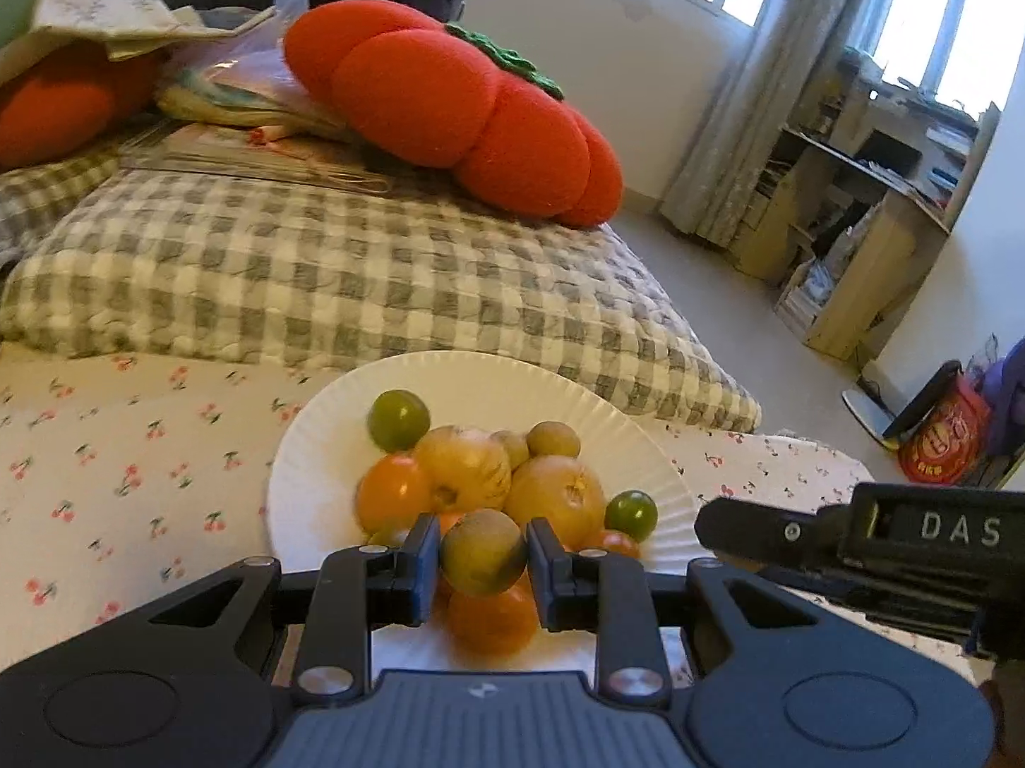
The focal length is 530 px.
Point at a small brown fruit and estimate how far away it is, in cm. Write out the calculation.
Pixel: (484, 553)
Edge pixels: (483, 510), (483, 594)
Size in pixels = 594 − 510 = 84 px
Physical size ≈ 2.4 cm
Distance from the camera = focal length × physical size / size in pixels = 530 × 2.4 / 84 = 15.1 cm
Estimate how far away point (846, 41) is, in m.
1.557
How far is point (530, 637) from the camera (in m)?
0.196
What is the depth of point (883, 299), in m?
1.572
